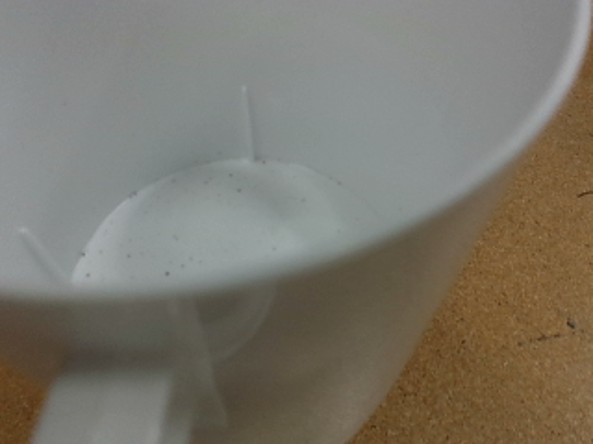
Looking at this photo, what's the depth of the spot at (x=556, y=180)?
Maybe 16.8 in.
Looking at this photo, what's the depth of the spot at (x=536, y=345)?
Maybe 13.5 in.
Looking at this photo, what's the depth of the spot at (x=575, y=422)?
Maybe 12.3 in.
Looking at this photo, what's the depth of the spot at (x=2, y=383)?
Maybe 13.6 in.
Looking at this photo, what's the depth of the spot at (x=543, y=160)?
Maybe 17.3 in.
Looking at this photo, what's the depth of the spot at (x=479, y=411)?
Maybe 12.6 in.
